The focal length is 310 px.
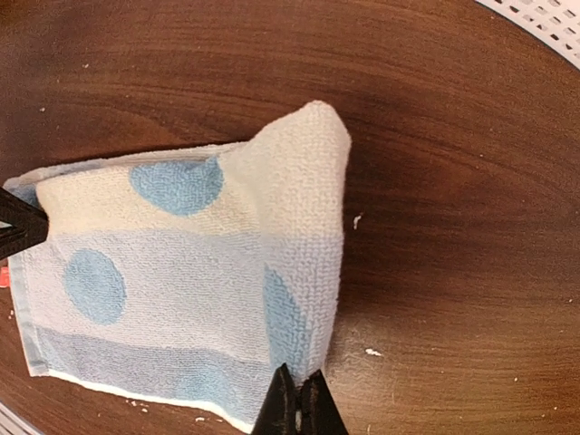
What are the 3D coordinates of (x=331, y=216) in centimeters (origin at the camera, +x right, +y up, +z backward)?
(1.1, 0.0, -9.1)

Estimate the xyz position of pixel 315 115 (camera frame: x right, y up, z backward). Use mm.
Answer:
(7, 31, -92)

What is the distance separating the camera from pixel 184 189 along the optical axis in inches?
5.25

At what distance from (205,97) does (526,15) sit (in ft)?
0.616

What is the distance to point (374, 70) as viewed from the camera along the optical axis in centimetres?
14.2

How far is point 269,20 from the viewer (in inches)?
5.76

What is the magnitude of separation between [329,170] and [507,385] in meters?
0.175

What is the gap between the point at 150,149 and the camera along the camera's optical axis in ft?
0.501

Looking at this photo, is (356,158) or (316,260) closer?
(316,260)

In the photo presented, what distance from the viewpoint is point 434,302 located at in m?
0.142

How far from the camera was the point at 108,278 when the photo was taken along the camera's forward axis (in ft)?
0.466

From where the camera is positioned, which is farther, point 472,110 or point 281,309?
point 472,110

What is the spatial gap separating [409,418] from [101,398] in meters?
0.204

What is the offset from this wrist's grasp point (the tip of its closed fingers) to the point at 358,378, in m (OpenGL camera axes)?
(0.032, -0.032, -0.053)

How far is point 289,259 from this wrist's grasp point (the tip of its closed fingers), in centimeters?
4.1

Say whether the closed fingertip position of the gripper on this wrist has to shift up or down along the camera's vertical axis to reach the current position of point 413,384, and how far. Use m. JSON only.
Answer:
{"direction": "down", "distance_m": 0.038}

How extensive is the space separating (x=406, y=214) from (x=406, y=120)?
0.047 meters

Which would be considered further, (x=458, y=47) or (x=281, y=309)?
(x=458, y=47)

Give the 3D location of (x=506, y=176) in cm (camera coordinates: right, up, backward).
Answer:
(11.4, 2.1, -13.7)

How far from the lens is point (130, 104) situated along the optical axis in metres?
0.154

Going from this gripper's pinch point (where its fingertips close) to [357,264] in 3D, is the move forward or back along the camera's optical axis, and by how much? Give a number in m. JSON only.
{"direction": "forward", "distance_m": 0.053}

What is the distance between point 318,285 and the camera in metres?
0.090

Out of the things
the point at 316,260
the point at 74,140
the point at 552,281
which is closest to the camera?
the point at 316,260

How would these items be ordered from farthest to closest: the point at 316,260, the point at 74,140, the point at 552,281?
the point at 74,140
the point at 552,281
the point at 316,260

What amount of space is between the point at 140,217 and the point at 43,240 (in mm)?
82

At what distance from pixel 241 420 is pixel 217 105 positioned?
0.162 meters

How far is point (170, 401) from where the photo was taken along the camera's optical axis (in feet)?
0.465
